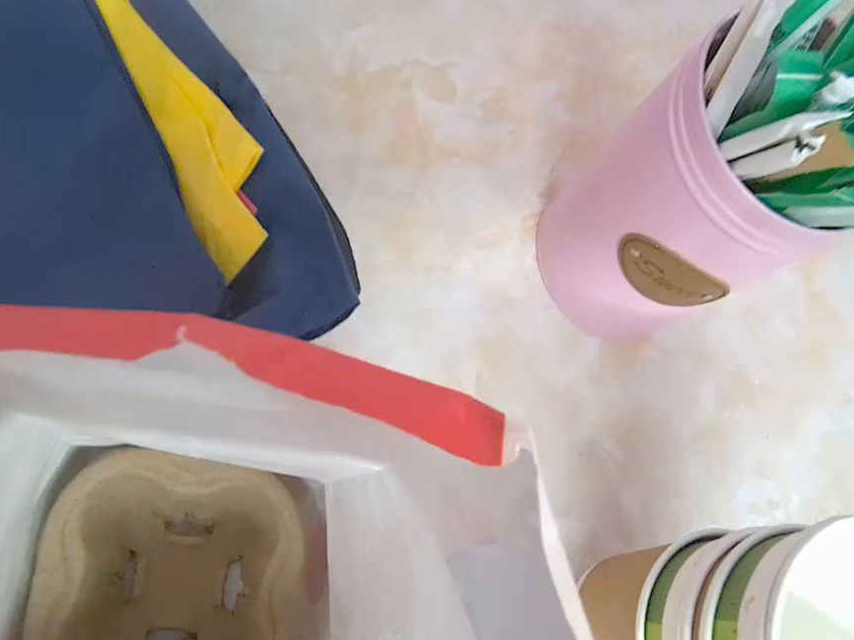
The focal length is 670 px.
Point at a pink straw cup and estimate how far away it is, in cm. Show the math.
Location: (654, 235)
Opposite edges: (622, 127), (712, 301)
Size in the image = √((712 − 622)² + (301 − 127)²) = 196 px
Physical size ≈ 9.1 cm
Depth = focal length × physical size ÷ size in the image = 670 × 9.1 ÷ 196 = 31.1 cm
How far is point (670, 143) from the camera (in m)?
0.288
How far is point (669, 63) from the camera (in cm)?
47.9
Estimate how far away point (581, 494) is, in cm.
38.7
